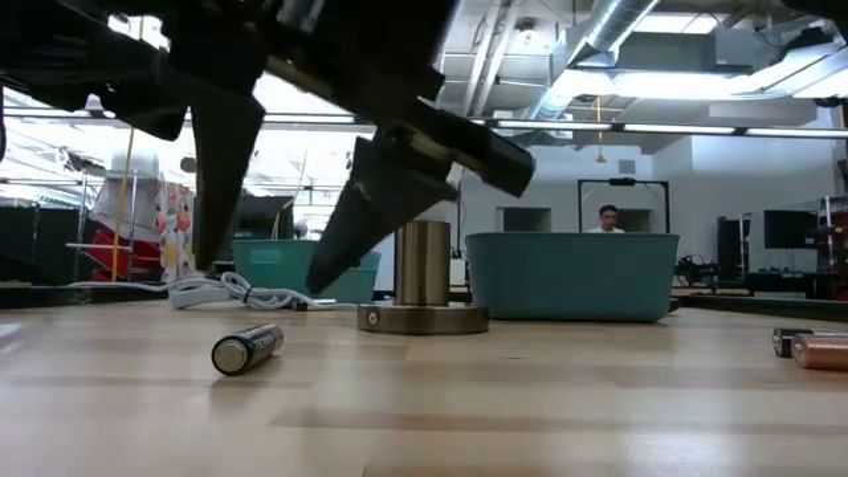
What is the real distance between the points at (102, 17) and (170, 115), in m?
0.08
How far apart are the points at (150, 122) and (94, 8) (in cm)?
7.9
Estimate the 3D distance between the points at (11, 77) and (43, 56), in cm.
4.5
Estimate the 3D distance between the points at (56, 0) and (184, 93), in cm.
7.3
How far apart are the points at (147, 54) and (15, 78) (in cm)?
9.4
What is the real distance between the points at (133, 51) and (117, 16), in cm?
12.1
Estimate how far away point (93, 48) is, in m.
0.24
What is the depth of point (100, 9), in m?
0.30
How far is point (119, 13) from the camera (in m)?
0.32
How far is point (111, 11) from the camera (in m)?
0.30
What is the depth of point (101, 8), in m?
0.30
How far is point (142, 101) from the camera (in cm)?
29.1
